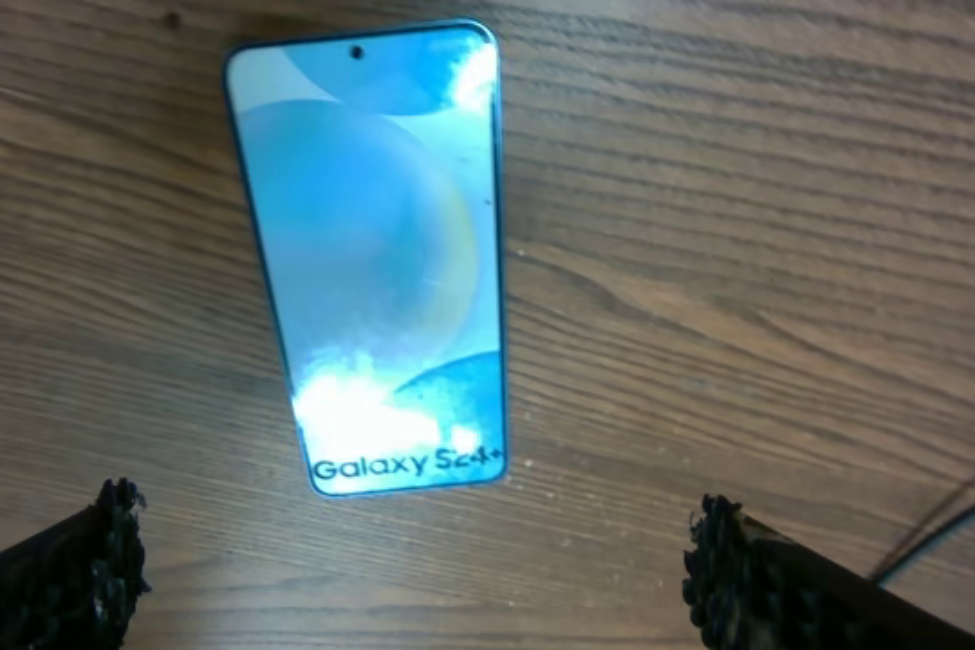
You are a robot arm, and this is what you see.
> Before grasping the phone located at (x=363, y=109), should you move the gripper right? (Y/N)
N.
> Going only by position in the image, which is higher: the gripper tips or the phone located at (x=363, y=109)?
The phone located at (x=363, y=109).
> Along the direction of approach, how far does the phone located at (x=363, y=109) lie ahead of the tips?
0.102 m.
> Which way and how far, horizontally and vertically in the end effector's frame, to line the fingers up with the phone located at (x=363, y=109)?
Left by 0.016 m and up by 0.055 m.
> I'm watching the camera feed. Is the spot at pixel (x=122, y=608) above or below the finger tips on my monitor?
Below.
